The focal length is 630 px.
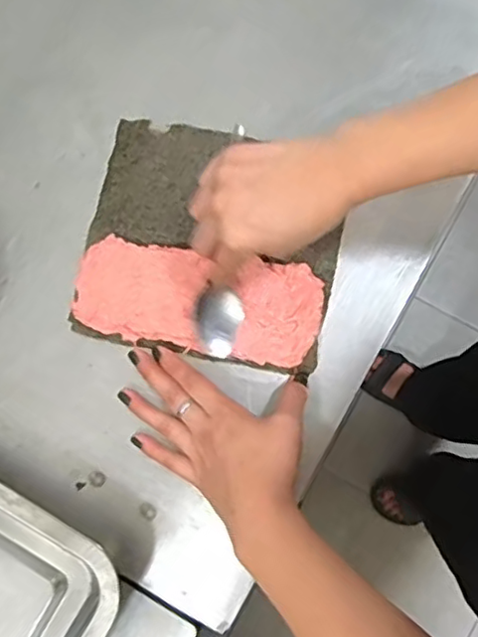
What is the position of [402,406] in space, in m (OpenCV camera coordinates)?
(0.308, 0.164, 1.147)

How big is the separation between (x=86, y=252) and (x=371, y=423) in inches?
33.94

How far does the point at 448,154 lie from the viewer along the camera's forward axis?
1.130 feet

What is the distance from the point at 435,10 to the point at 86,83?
0.301 metres

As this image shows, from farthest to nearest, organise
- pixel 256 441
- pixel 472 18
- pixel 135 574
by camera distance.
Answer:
1. pixel 472 18
2. pixel 135 574
3. pixel 256 441

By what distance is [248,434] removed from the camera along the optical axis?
1.404 feet

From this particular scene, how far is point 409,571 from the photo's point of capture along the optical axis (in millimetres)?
1190

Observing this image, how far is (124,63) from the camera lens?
1.760 feet

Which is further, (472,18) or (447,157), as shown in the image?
(472,18)

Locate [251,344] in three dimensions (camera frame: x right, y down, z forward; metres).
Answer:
(0.012, 0.020, 0.481)

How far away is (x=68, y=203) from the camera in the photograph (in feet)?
1.728

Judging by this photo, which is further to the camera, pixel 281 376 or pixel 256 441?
pixel 281 376

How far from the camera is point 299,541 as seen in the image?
0.371 m

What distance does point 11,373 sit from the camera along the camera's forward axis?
0.502 m

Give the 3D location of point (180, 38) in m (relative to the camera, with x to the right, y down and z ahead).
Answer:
(-0.047, -0.237, 0.539)

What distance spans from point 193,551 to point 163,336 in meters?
0.160

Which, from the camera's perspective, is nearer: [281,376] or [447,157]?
[447,157]

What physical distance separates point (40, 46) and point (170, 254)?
22.2cm

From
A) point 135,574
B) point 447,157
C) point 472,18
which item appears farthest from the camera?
point 472,18

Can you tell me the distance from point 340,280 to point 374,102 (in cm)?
15.2

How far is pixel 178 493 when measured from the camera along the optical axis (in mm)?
474

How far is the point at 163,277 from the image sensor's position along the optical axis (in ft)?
1.624

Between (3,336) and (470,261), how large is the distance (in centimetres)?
97.1
